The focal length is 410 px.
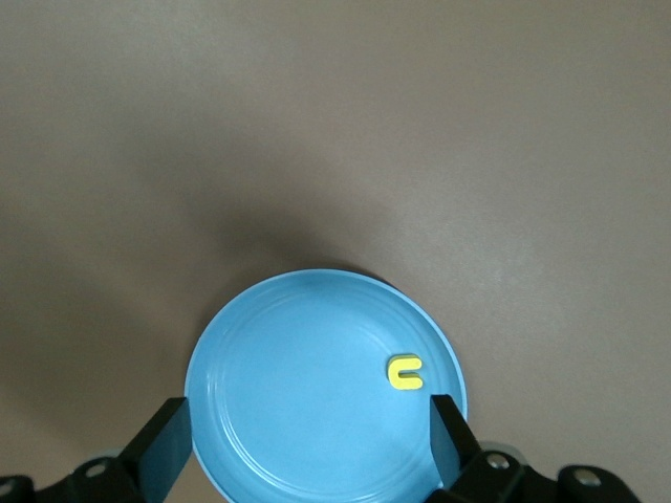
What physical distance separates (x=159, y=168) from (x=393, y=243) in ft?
0.594

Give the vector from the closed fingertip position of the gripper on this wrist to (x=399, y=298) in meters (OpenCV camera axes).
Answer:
(0.052, -0.030, 0.105)

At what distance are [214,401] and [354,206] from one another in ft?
0.580

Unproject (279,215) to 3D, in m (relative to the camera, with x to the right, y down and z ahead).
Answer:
(-0.043, -0.028, 0.296)

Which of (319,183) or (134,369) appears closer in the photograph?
(319,183)

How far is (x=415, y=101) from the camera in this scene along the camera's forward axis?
0.283 metres

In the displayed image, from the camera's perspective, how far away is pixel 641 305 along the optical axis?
28.3 cm

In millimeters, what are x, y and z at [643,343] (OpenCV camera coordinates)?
(217, 64, 285)

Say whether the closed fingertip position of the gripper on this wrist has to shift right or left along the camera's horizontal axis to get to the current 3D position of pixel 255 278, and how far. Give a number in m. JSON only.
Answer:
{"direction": "left", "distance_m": 0.050}

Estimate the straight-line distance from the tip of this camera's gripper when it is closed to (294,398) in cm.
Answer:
14.7

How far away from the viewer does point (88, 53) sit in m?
0.296

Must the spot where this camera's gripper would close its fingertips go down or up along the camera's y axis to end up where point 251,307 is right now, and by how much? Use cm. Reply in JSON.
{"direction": "up", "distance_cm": 2.1}

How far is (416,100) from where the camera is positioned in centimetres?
28.3

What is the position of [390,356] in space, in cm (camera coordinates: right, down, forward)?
(3.8, 7.5, 29.5)

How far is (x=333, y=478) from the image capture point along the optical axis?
0.995 ft

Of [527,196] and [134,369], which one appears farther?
[134,369]

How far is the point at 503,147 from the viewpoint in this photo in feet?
0.925

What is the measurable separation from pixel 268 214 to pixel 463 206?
14.0cm

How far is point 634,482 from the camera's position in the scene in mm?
293

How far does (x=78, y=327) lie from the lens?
0.314 metres

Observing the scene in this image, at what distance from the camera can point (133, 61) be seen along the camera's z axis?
0.294 m

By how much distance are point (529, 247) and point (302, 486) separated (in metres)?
0.243

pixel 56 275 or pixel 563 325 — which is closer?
pixel 563 325

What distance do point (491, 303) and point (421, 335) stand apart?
0.184 feet

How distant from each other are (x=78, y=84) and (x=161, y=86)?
65 millimetres
